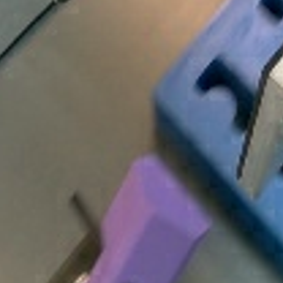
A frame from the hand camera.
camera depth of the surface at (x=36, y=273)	35.7 centimetres
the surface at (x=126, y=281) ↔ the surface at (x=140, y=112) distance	16.9 centimetres
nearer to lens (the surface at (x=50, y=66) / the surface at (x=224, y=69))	the surface at (x=224, y=69)
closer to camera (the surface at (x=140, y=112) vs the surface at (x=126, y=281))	the surface at (x=126, y=281)
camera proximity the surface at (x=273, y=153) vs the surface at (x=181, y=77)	the surface at (x=273, y=153)
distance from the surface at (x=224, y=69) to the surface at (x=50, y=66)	17.1 centimetres
